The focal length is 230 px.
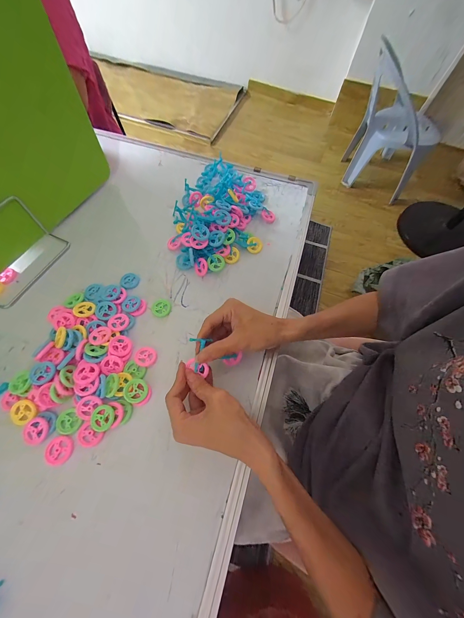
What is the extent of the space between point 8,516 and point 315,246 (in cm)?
118.1

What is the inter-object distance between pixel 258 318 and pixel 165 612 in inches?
12.00

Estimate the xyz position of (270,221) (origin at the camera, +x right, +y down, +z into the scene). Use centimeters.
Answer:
(7.8, -17.6, 46.5)

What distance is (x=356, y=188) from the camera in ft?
4.157

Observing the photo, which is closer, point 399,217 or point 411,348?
point 411,348

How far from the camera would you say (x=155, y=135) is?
53.28 inches

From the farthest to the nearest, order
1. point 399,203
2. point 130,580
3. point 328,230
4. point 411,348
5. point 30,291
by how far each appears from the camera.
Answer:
1. point 399,203
2. point 328,230
3. point 30,291
4. point 411,348
5. point 130,580

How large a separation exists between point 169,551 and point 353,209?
145.3 centimetres

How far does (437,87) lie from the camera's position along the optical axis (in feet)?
3.919

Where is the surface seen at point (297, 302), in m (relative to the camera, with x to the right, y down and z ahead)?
(0.290, -0.029, 1.015)

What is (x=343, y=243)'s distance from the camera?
43.93 inches

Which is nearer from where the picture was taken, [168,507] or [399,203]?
[168,507]

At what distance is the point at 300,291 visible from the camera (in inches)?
40.42

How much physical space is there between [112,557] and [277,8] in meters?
2.116

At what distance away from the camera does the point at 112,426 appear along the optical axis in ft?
0.933

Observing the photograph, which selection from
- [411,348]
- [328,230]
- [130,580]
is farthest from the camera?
[328,230]

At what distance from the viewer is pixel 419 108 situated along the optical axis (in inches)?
49.03

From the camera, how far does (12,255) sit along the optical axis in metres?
0.402

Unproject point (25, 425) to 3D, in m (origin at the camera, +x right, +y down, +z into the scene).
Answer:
(-0.253, 0.142, 0.281)

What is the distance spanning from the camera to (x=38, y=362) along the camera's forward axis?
0.306m

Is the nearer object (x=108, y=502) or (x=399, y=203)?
(x=108, y=502)

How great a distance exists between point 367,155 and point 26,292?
4.926 feet

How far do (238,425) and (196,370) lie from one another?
82 mm
